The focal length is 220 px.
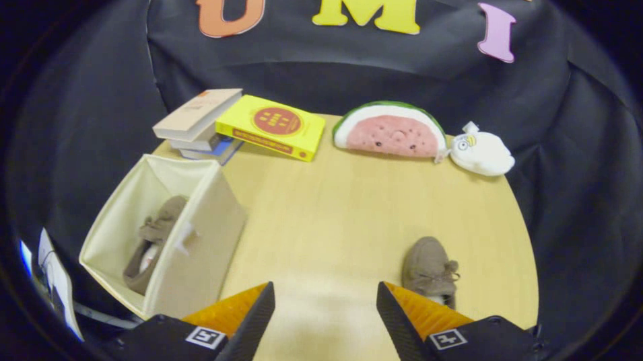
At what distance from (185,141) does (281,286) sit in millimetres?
466

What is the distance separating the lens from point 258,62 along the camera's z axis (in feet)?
2.257

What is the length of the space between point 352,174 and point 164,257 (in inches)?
17.10

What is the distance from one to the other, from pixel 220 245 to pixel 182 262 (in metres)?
0.096

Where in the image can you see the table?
(328,214)

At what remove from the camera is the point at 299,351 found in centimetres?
21.6

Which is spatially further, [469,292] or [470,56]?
[470,56]

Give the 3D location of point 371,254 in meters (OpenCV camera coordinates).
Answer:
(0.086, 0.148, 0.352)

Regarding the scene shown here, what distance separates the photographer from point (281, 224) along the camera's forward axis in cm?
39.7

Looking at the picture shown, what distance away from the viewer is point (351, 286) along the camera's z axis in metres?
0.305

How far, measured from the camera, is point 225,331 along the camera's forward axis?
0.069 meters

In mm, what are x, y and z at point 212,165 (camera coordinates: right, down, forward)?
(-153, -26, 277)

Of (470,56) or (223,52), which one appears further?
(223,52)

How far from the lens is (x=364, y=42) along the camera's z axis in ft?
1.917

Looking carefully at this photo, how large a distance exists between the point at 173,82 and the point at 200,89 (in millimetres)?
191

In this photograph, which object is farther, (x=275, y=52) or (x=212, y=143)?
(x=275, y=52)

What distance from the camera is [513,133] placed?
0.682 metres

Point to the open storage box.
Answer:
(200,248)

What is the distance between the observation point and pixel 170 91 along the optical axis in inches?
31.08
